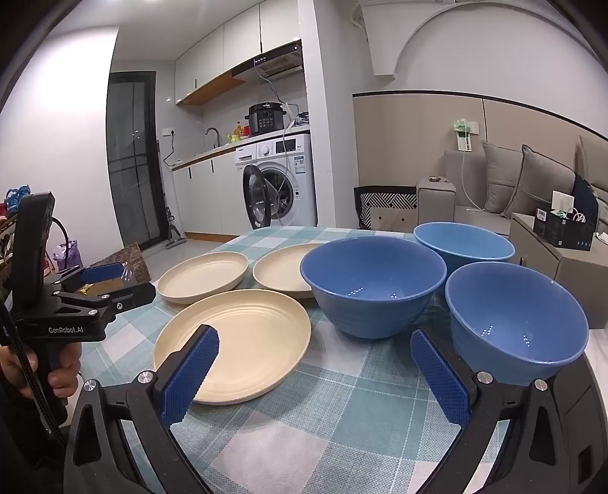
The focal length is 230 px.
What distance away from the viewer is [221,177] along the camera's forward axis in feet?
6.06

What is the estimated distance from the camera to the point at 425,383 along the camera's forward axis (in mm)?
186

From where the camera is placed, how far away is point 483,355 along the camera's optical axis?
0.13 metres

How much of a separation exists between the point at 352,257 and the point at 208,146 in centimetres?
294.1

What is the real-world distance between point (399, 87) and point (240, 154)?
53.55 inches

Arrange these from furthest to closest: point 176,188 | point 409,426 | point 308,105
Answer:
1. point 176,188
2. point 308,105
3. point 409,426

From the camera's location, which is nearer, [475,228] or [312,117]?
[475,228]

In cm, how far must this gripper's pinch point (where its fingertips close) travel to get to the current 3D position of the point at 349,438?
10.9

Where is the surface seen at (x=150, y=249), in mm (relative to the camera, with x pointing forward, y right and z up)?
(2114, -1834, 155)

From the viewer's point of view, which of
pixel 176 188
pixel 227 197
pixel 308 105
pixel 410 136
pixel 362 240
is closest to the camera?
pixel 362 240

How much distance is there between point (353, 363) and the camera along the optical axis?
227 mm

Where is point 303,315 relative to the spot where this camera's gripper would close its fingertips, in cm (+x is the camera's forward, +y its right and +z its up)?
(14.2, -1.5, -2.6)

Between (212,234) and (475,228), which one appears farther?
(212,234)

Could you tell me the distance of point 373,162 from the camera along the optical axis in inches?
66.90

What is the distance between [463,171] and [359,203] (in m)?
0.87

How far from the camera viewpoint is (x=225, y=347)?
25.4 cm

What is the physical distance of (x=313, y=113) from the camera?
1.22 m

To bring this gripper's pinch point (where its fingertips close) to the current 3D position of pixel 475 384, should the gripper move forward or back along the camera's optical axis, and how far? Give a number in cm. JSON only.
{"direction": "back", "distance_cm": 7.1}

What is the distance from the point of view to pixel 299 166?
1379 millimetres

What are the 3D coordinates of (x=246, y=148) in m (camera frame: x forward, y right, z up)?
(1.493, -0.497, 0.839)

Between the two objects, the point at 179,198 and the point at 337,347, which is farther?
the point at 179,198

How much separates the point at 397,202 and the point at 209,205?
1738 millimetres

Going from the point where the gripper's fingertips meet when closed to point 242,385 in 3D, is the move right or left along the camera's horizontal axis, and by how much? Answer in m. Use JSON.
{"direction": "left", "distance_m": 0.073}

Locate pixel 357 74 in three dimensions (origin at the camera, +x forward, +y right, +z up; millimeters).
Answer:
(1443, 354, 1572)

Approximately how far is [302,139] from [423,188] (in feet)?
2.64

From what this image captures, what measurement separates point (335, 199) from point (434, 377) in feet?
4.70

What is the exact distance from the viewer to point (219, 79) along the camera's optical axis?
5.406 ft
